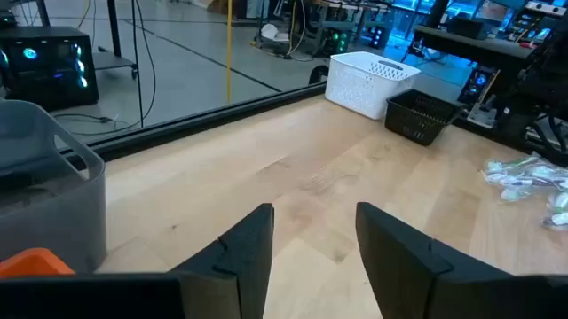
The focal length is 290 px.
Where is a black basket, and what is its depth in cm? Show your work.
Pixel: (411, 115)
Edge pixels: (388, 102), (443, 127)
Size in the image = sqrt((443 - 388)^2 + (127 - 102)^2) = 60 px
True size: about 10.0 cm
Depth = focal length * true size / size in the image = 290 * 10.0 / 60 = 48.3 cm
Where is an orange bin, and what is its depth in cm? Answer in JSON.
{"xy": [36, 261], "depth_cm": 14.7}
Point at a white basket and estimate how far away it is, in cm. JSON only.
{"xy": [369, 78], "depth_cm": 52.9}
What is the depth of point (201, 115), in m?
0.408
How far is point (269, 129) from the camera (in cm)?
44.6
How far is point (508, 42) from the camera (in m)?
1.068
